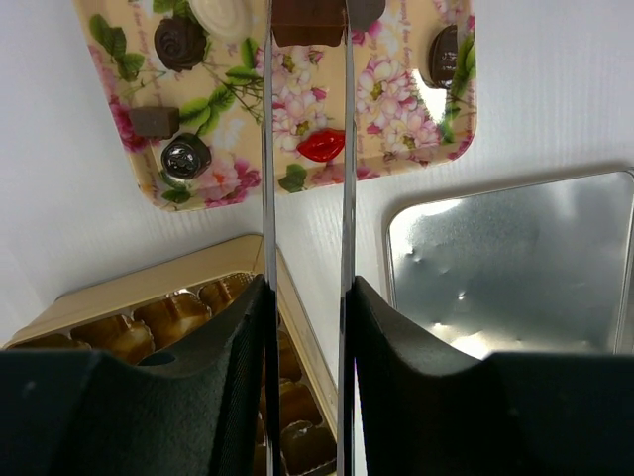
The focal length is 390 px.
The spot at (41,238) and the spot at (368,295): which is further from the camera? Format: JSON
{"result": "spot at (41,238)"}

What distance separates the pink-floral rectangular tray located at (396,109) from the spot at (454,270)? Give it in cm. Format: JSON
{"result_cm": 12.4}

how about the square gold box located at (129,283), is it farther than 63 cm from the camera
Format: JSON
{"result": false}

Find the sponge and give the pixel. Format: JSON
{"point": null}

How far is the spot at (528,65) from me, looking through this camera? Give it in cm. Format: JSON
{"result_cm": 23.7}

